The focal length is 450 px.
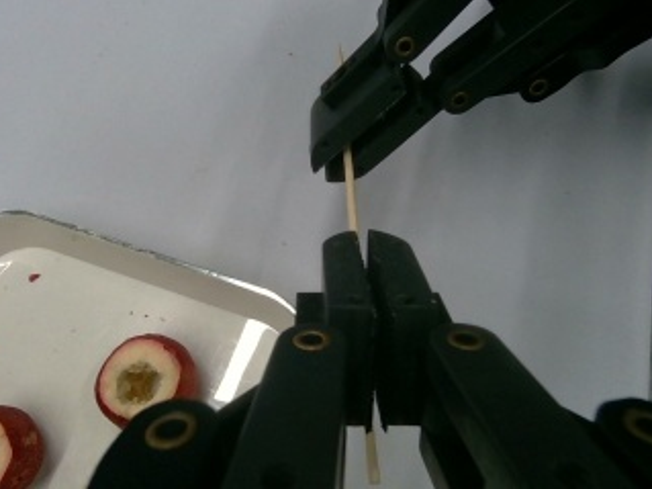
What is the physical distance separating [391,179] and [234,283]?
0.083m

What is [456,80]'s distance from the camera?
0.129 meters

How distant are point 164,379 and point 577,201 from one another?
175 mm

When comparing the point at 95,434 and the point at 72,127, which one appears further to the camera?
the point at 72,127

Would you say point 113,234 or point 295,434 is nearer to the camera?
point 295,434

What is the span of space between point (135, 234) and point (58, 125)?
71 mm

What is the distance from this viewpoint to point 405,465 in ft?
0.488

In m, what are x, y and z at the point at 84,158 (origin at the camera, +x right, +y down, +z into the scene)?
(-0.108, -0.038, 0.195)

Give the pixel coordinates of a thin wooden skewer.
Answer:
(350, 197)

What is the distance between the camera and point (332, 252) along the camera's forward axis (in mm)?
96

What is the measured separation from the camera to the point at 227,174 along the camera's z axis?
0.192 m

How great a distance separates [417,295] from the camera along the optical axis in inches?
3.09

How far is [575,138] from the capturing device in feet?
0.659

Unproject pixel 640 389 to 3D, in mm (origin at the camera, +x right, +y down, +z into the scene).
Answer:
(112, 52, 159)

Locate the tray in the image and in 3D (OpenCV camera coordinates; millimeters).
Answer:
[68, 238], at (-97, -2, 164)

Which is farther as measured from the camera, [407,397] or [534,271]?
[534,271]

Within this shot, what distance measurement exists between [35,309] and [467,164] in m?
0.184

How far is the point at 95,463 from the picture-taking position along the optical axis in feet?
0.475

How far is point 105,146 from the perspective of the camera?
19.7cm
